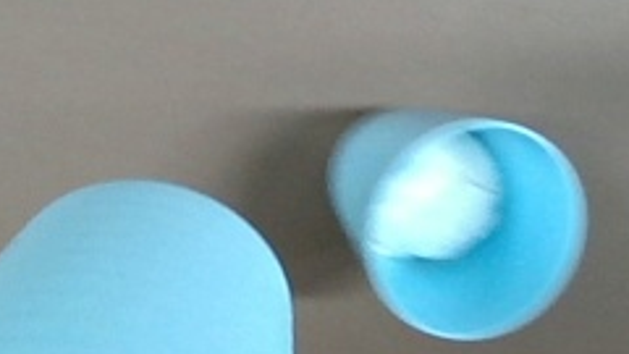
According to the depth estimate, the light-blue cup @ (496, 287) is 38 cm from the camera.
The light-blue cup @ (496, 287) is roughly 9 cm across.
